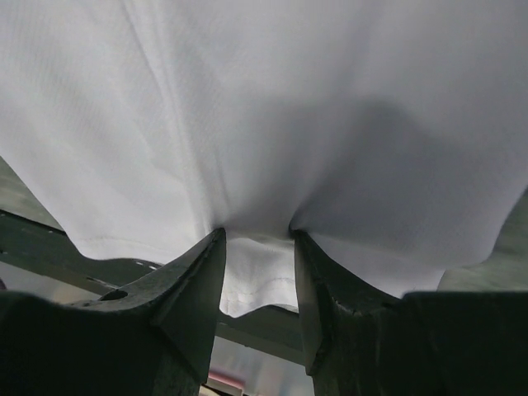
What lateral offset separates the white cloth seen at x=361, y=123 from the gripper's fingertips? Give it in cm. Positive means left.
-3.3

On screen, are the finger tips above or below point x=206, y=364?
above

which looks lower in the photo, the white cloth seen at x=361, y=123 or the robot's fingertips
the robot's fingertips

